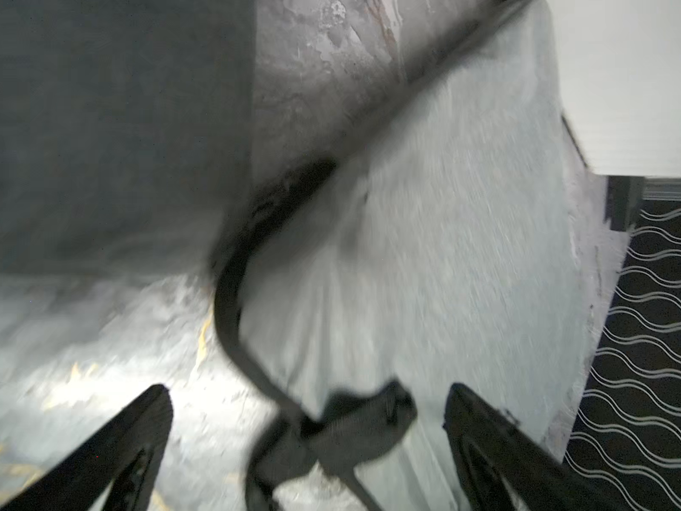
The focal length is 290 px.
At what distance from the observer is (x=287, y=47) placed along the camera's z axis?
0.136 meters

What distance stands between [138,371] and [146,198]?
76 millimetres

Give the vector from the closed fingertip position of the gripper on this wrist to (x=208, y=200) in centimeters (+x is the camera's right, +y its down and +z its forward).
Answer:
(-4.7, -7.0, 2.1)

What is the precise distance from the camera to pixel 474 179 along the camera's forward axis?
0.636 ft

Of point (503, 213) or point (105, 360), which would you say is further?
point (503, 213)

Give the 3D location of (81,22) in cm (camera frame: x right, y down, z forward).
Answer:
(-7.9, -6.7, 7.7)

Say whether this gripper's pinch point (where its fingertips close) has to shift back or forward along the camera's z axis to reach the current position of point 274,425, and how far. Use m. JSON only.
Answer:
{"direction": "forward", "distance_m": 0.074}

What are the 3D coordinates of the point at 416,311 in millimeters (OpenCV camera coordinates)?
(44, 30, 175)

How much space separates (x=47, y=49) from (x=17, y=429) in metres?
0.129

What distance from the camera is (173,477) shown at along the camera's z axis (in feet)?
0.461

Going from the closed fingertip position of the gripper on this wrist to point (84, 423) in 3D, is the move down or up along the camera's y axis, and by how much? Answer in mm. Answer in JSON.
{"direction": "down", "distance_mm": 20}

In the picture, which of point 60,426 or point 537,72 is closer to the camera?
point 60,426

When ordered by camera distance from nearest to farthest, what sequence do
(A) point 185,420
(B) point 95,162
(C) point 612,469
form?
(B) point 95,162 < (A) point 185,420 < (C) point 612,469

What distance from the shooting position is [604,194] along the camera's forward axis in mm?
458

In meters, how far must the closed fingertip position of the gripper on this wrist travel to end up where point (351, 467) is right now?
0.117

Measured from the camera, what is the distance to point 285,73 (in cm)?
13.7

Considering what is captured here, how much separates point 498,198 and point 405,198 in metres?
0.100

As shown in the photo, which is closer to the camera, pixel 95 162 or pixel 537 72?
pixel 95 162

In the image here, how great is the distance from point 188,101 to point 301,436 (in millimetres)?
168

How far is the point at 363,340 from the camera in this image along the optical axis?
0.531 ft

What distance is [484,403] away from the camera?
8.8 cm

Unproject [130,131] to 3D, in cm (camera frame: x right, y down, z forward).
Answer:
(-7.2, -4.0, 9.0)

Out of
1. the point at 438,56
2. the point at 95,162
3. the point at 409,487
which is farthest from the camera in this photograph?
the point at 409,487

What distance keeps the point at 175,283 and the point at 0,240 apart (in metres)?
0.057

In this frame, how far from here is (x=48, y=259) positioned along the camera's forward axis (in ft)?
0.287

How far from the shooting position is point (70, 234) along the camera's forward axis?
0.291 ft

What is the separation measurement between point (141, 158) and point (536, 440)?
56.0 cm
